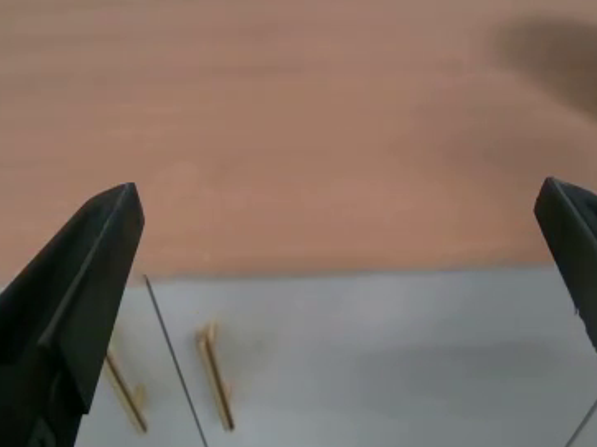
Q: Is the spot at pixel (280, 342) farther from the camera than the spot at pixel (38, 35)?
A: No.
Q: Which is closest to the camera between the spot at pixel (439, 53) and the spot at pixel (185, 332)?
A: spot at pixel (185, 332)
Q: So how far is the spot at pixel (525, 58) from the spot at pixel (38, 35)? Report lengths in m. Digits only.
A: 0.548
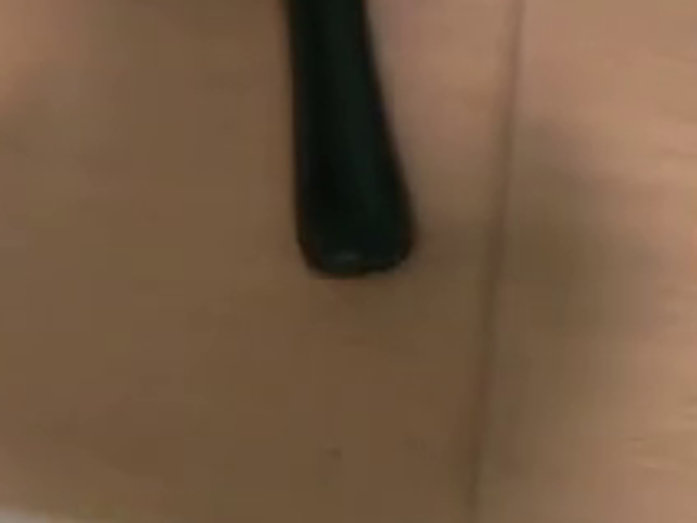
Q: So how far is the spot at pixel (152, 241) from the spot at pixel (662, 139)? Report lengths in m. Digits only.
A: 0.120
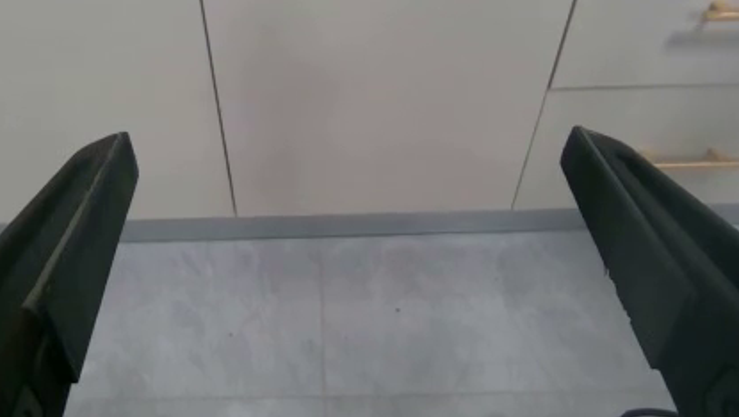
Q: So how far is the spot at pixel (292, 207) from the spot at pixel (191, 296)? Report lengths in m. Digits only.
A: 0.212
